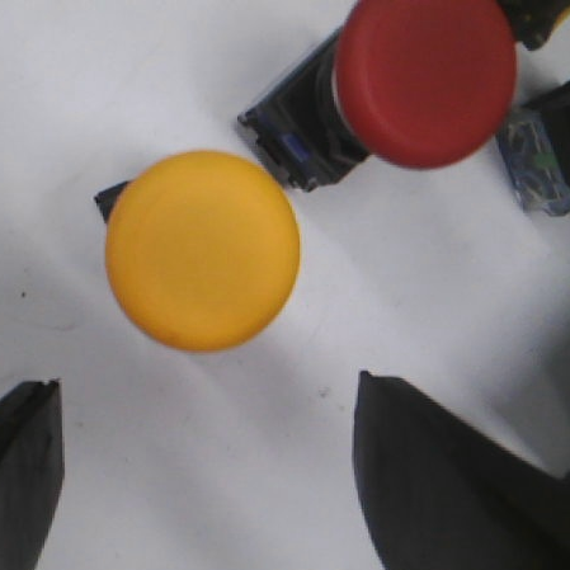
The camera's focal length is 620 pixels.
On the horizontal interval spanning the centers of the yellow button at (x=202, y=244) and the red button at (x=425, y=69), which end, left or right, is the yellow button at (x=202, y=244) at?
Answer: left
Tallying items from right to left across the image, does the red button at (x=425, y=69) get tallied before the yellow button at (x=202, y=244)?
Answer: yes
